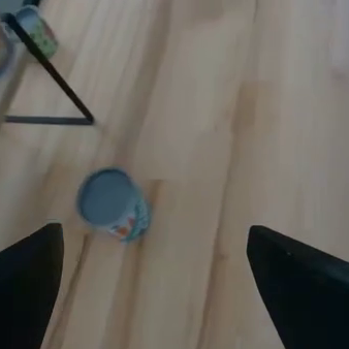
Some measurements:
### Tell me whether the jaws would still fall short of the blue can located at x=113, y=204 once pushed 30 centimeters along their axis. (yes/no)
No

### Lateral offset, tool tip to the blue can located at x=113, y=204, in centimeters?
From here, 2.9 centimeters left.

